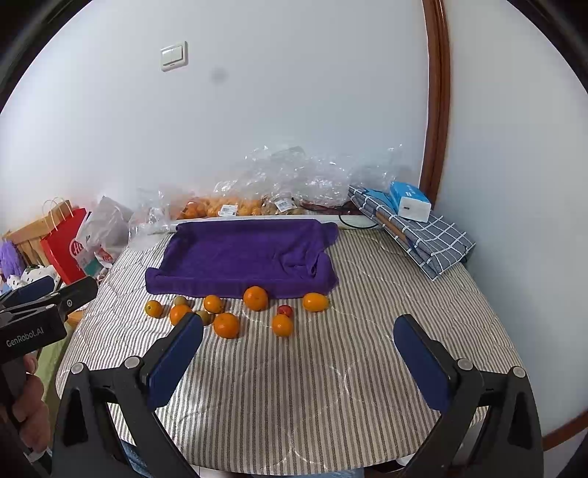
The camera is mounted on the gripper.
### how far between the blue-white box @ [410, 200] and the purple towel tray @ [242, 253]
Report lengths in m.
About 0.422 metres, straight-line.

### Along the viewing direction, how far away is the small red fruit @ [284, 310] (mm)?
Depth: 349 millimetres.

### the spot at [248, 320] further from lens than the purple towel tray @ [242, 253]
No.

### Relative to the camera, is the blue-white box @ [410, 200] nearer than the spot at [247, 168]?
Yes.

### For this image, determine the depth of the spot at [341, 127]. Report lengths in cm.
It's about 58.9 centimetres away.

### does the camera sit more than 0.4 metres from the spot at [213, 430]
No.

